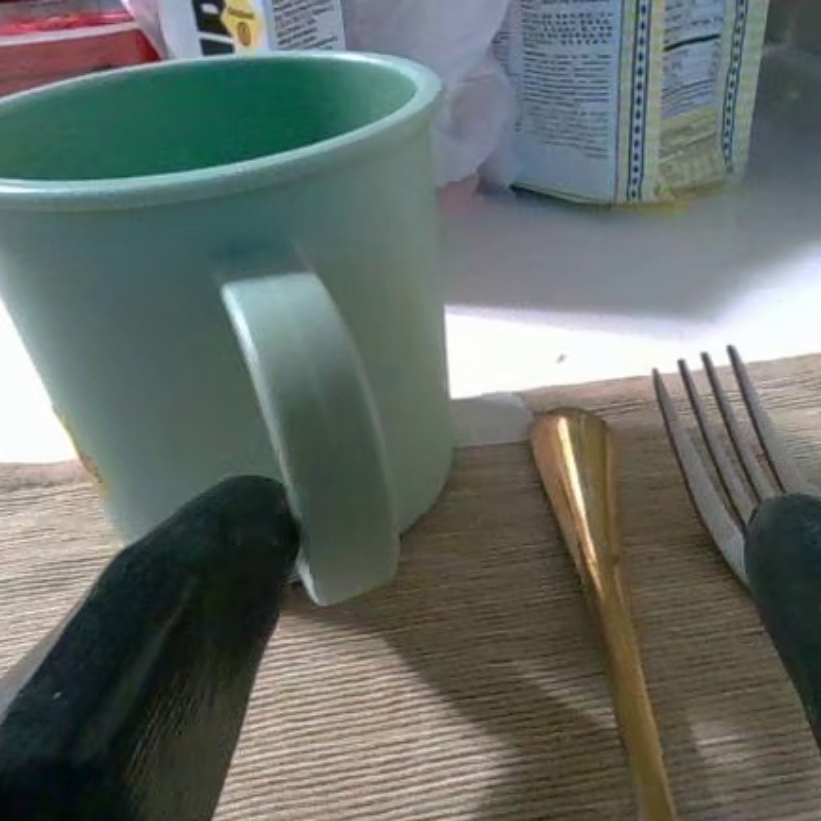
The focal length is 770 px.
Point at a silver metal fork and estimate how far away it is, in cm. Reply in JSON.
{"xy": [716, 442], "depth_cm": 16.5}
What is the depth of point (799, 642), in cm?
8.6
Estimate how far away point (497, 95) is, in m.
0.27
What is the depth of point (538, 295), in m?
0.24
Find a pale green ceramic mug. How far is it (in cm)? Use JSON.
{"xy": [204, 284], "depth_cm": 10.2}
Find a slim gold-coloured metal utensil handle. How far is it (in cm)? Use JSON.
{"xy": [601, 603], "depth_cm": 13.5}
